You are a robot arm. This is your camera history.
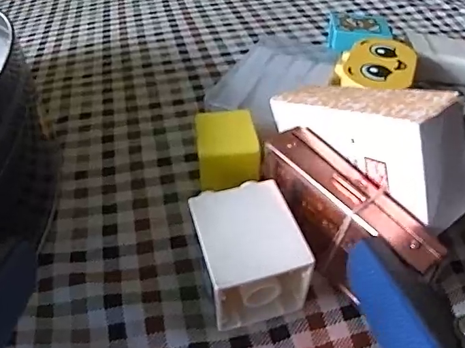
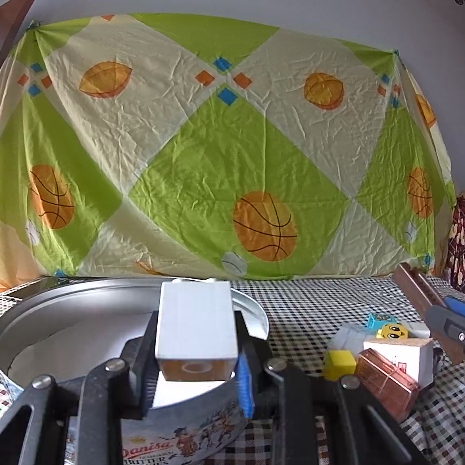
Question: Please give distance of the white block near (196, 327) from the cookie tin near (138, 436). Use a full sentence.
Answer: The cookie tin near (138, 436) lies at a distance from the white block near (196, 327) of about 2.8 inches.

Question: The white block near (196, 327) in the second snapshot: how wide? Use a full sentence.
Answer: The white block near (196, 327) in the second snapshot has a width of 1.2 inches.

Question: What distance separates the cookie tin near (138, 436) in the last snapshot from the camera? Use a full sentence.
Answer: The distance between the lens and the cookie tin near (138, 436) in the last snapshot is 3.9 inches.

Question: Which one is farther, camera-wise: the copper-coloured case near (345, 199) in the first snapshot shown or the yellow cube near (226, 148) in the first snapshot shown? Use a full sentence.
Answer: Of the copper-coloured case near (345, 199) in the first snapshot shown and the yellow cube near (226, 148) in the first snapshot shown, the one sitting further away is the yellow cube.

